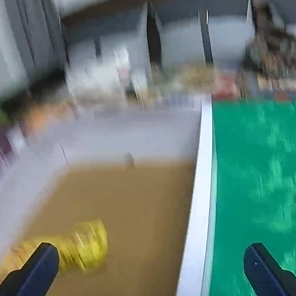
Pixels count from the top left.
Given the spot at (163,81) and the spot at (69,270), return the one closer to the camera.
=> The spot at (69,270) is closer to the camera.
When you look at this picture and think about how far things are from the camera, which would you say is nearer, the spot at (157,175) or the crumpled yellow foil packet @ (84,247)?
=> That's the crumpled yellow foil packet @ (84,247).
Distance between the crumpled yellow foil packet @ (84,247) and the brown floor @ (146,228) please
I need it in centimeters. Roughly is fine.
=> 8 centimetres
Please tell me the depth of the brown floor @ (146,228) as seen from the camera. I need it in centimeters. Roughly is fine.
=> 29 centimetres from the camera.
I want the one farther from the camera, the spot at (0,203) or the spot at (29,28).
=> It would be the spot at (29,28).
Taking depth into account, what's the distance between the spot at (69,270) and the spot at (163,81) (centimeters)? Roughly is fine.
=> About 96 centimetres, straight-line.
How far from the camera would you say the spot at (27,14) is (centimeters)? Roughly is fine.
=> Close to 138 centimetres.
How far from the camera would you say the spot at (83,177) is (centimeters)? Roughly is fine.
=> I'd estimate 42 centimetres.
